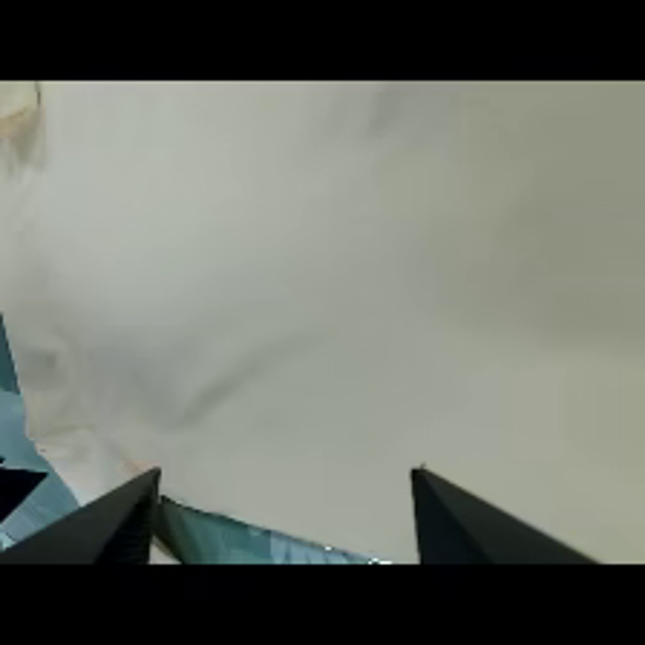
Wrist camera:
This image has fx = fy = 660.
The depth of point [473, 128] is 216 mm.
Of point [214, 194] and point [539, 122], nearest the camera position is point [539, 122].
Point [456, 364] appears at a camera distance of 242 mm.
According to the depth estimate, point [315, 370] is 306 mm from the camera.
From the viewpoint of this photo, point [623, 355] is 195 mm away.
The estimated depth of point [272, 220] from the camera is 304 mm.
